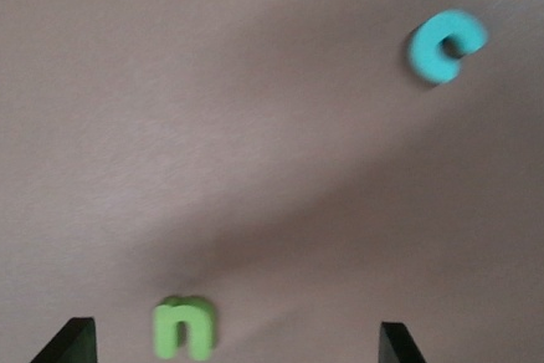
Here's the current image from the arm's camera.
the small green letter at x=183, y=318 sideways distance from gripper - left: 0.025 m
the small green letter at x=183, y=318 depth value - 0.197 m
